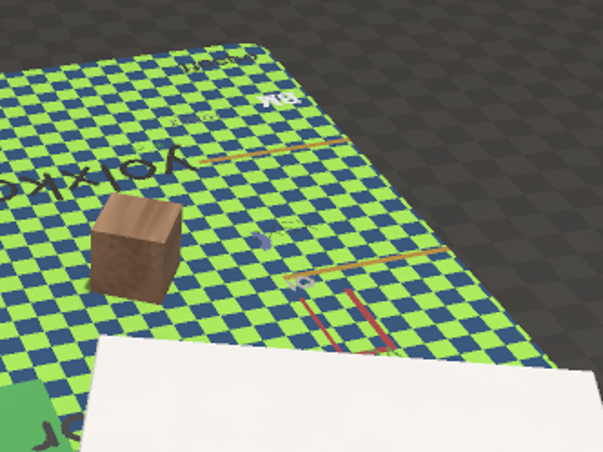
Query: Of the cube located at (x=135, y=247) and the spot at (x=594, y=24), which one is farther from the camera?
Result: spot at (x=594, y=24)
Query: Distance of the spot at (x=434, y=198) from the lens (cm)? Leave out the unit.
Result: 69.3
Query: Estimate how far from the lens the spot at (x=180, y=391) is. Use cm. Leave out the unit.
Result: 51.5
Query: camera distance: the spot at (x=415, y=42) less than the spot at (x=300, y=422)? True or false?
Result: false
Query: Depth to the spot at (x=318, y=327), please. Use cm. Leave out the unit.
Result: 60.0
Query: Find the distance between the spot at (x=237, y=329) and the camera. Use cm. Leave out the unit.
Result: 59.3
